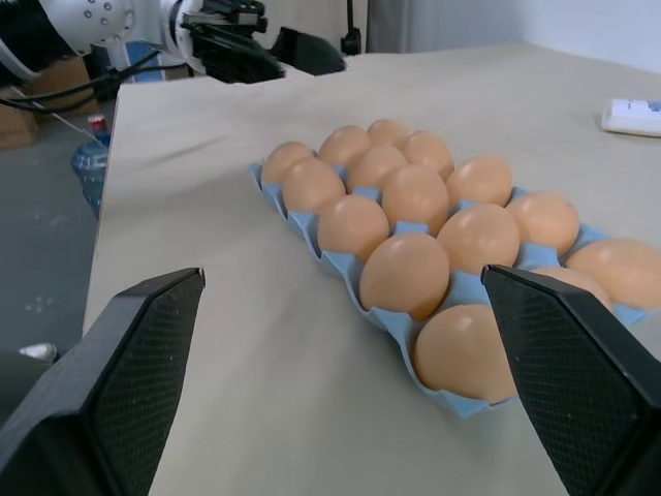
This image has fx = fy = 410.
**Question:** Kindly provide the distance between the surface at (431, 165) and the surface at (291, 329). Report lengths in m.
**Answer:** 0.160

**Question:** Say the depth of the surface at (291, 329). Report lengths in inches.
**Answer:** 9.2

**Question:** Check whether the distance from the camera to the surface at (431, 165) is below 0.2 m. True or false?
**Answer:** false

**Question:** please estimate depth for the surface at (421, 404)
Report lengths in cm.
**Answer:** 19.3

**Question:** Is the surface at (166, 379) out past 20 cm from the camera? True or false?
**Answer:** false

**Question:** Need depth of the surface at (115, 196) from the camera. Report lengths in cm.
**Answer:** 36.7

